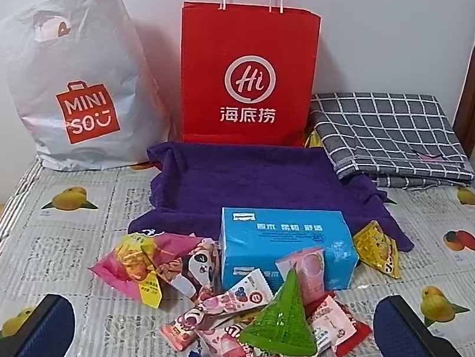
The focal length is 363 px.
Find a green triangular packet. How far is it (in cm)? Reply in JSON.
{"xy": [285, 320], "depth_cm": 31.8}
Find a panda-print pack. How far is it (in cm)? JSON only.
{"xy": [194, 265], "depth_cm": 37.1}
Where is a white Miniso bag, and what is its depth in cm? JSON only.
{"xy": [80, 92], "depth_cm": 52.2}
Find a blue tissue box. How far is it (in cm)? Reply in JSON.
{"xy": [285, 248], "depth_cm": 39.0}
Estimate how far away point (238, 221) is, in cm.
42.3
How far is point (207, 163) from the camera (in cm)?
62.8
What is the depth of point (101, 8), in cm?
43.9
